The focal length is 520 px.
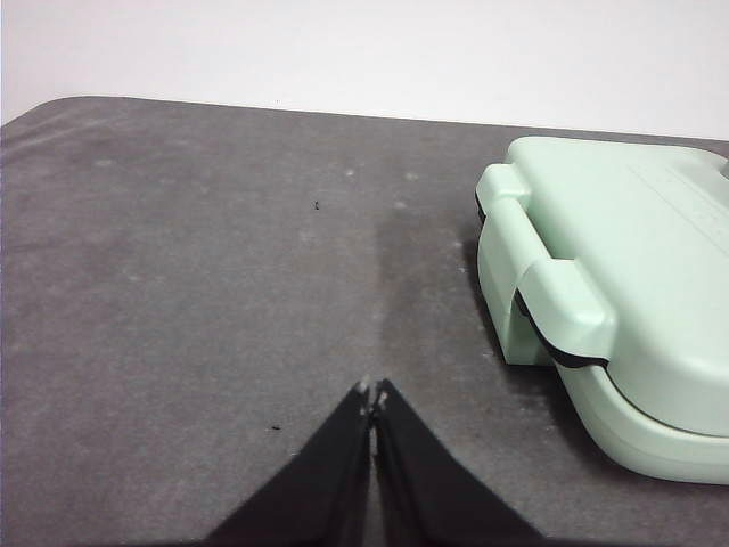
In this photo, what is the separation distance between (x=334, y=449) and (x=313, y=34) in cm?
64.0

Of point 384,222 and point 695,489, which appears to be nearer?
point 695,489

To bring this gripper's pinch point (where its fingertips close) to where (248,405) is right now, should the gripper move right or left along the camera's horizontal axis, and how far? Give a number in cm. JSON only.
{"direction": "left", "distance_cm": 6.4}

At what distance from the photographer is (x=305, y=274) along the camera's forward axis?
0.366 m

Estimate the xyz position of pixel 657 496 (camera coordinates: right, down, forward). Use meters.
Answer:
(0.130, 0.102, 0.238)

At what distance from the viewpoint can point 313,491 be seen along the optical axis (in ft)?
0.251

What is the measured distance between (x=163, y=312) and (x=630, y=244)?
0.264 metres

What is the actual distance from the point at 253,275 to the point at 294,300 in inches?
1.60

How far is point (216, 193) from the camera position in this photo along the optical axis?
1.510ft

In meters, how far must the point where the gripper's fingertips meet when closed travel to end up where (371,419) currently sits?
0.018

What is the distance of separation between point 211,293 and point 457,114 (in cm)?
47.9

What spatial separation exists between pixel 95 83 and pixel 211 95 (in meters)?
0.142

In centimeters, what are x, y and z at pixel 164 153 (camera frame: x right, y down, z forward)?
(-21.0, -12.2, 52.3)

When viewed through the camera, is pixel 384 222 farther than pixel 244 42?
No

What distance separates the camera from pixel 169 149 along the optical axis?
53.3cm

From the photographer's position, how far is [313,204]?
45.7 cm

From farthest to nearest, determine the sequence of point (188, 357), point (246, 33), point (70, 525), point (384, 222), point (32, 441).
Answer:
point (246, 33)
point (384, 222)
point (188, 357)
point (32, 441)
point (70, 525)

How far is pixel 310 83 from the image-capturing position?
666 millimetres

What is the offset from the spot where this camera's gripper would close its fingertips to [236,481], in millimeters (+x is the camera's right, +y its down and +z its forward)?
(-61, 61, 104)

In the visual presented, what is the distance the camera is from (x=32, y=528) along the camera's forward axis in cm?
20.2

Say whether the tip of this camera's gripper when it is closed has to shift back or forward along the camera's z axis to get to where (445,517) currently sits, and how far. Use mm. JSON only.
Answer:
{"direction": "back", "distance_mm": 54}

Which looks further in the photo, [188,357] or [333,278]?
[333,278]

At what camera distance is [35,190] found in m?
0.433

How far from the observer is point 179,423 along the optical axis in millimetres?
250

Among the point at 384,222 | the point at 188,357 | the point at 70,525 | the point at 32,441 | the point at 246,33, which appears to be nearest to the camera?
the point at 70,525

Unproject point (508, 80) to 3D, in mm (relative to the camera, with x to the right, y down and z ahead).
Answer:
(177, -253, 677)

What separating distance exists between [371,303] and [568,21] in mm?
508
